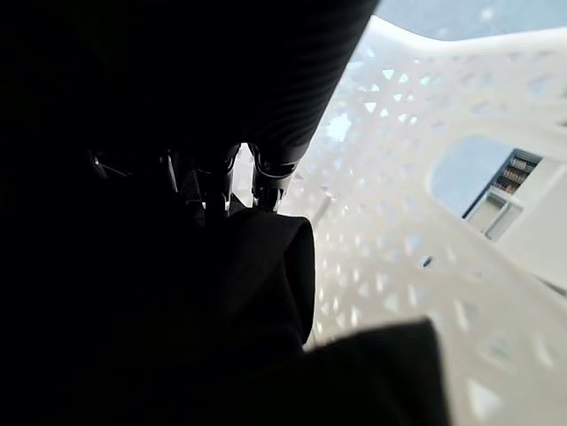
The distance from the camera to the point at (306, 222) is 11 cm.
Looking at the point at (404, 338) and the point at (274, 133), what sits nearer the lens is the point at (274, 133).
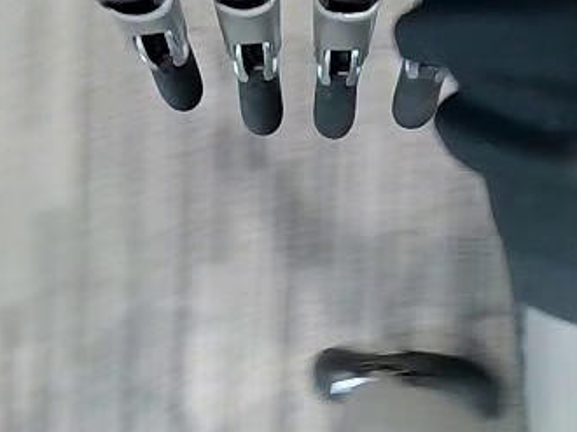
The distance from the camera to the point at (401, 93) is 16 cm.
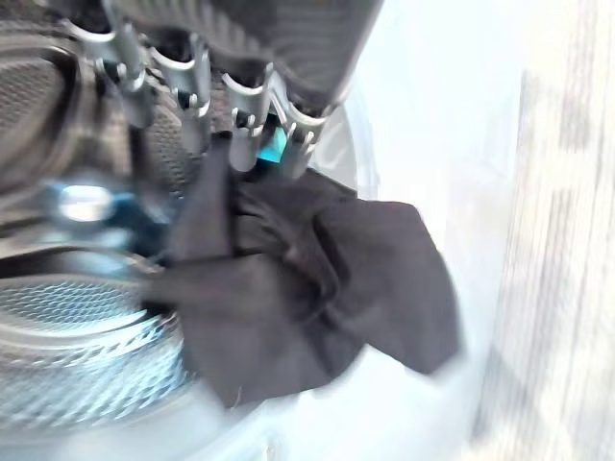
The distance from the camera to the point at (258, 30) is 4 cm.
